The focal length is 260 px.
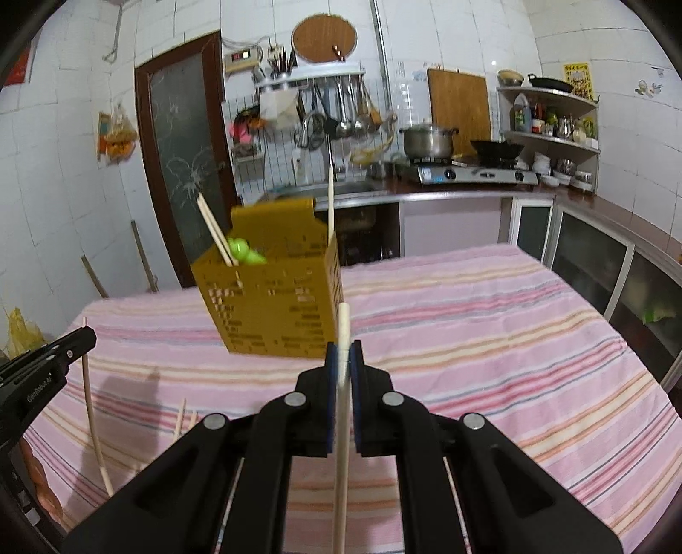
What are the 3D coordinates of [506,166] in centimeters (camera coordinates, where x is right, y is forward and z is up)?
(85.9, 108.6, 59.0)

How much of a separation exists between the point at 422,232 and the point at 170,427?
1.098m

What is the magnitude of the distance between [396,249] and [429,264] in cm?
71.7

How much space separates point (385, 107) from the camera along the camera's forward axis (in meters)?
1.247

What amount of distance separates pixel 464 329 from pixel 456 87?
1.645 metres

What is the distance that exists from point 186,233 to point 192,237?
0.166 feet

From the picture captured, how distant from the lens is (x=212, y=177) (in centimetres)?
139.1

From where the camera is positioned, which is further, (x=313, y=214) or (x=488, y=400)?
(x=313, y=214)

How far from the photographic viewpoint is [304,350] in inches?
11.44

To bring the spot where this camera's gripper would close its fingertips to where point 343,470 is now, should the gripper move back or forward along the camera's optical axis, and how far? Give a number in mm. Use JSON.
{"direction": "back", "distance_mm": 35}

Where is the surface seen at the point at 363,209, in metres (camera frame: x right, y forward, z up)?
(0.091, 1.074, 0.292)

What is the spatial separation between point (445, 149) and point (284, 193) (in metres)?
0.805

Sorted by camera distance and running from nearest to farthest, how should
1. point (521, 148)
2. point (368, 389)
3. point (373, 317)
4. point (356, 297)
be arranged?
point (368, 389)
point (373, 317)
point (356, 297)
point (521, 148)

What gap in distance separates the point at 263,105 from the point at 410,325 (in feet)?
4.232

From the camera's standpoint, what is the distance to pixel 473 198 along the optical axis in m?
1.054

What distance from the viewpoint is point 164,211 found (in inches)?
56.72

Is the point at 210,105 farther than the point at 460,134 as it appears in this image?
No

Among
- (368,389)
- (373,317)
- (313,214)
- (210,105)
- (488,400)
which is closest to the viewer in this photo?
(368,389)

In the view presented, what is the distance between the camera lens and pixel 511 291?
13.42 inches

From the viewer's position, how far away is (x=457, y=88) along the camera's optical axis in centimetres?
119.8

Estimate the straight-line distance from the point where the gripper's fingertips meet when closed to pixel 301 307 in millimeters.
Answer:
138

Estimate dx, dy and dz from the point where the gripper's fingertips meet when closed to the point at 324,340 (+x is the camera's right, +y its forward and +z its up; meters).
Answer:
(-0.021, 0.152, -0.030)

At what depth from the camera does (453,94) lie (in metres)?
1.219

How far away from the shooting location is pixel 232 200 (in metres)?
1.469

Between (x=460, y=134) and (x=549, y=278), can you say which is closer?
(x=549, y=278)

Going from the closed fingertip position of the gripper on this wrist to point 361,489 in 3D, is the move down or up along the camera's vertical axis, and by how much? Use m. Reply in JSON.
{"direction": "down", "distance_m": 0.128}

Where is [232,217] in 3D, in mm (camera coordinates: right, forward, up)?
(-135, 297, 77)
